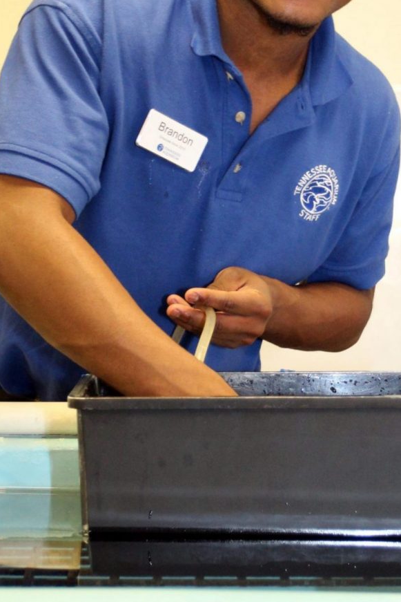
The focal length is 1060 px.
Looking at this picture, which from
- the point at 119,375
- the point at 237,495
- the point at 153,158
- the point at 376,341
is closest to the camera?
the point at 237,495

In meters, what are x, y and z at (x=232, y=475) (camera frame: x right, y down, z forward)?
(0.02, 0.13, 0.79)

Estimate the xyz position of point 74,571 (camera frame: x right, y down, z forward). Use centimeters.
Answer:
(-9, 20, 78)

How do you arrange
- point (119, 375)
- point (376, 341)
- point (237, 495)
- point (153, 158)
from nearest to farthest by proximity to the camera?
1. point (237, 495)
2. point (119, 375)
3. point (153, 158)
4. point (376, 341)

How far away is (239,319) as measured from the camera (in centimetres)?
129

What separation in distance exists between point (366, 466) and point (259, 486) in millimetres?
81

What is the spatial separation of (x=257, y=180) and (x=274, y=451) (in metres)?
0.71

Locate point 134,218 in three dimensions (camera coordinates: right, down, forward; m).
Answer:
(-0.09, -0.11, 1.42)

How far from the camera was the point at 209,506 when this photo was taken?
80cm

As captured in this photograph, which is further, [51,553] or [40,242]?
[40,242]

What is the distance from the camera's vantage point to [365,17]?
2.73m

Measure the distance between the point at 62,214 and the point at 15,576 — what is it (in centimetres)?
52

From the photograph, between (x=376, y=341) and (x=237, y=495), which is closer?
(x=237, y=495)

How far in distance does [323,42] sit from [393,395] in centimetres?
83

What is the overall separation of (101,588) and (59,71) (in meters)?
0.80

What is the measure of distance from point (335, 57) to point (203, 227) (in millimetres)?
316

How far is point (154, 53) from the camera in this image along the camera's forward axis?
1.37 metres

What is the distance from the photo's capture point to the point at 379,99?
1.56 meters

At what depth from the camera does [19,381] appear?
1.57m

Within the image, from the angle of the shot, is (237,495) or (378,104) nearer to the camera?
(237,495)

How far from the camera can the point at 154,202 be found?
141cm

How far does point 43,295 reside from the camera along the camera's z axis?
3.72ft

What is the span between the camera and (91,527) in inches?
32.6
